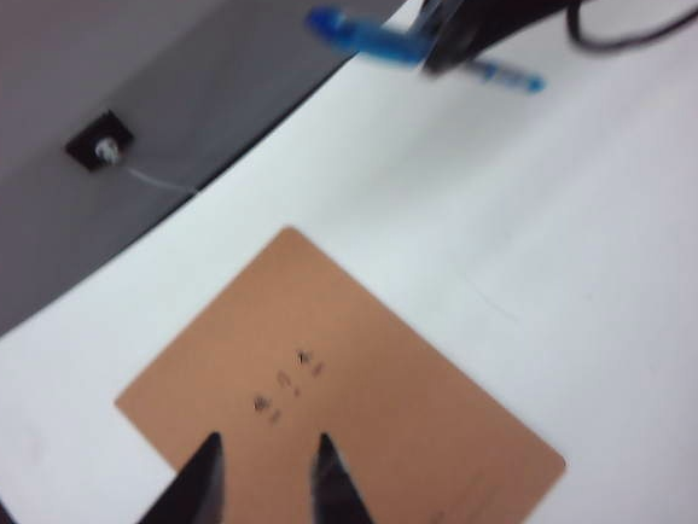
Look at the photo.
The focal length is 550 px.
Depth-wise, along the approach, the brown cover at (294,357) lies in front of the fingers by 23.4 centimetres.
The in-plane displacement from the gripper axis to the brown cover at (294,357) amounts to 1.3 centimetres to the left and 18.5 centimetres down.
